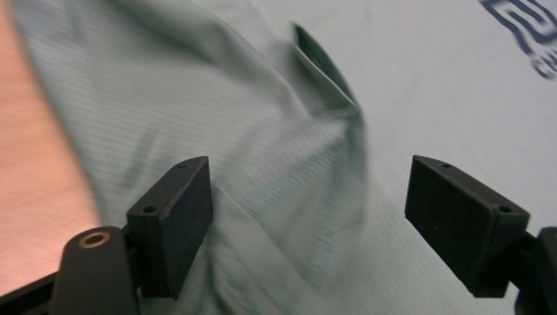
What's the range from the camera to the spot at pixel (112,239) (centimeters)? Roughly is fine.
6 centimeters.
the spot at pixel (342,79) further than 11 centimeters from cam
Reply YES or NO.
YES.
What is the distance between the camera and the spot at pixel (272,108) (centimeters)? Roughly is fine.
Close to 13 centimeters.
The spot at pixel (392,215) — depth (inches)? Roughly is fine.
About 5 inches from the camera.
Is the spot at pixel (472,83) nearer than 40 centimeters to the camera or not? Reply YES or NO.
YES.
